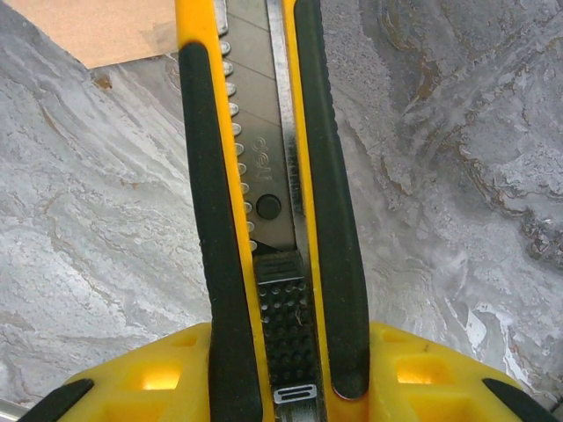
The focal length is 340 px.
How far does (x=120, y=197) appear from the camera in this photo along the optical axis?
0.23 meters

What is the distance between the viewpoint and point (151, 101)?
0.23m

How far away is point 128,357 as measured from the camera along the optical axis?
0.230ft

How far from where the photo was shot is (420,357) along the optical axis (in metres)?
0.07

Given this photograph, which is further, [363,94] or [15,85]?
[363,94]

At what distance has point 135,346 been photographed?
246 mm

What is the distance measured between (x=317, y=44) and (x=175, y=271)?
210 millimetres

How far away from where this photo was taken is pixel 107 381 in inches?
2.46

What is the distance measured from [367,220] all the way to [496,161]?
12.9cm

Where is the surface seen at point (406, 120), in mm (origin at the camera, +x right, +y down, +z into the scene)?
(99, -72, 272)

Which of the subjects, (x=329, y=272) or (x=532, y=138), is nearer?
(x=329, y=272)

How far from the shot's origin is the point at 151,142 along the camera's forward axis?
0.766 ft

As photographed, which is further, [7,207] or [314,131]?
[7,207]

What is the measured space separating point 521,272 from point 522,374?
0.333 ft

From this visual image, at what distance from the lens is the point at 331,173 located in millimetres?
71

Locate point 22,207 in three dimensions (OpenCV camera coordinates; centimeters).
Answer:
(-16.9, -0.3, 22.1)

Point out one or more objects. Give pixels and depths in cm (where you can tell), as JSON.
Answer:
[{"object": "box", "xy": [98, 26]}, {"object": "yellow-and-black utility knife", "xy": [265, 176], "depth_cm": 7.9}]

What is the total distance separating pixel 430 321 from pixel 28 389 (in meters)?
0.31
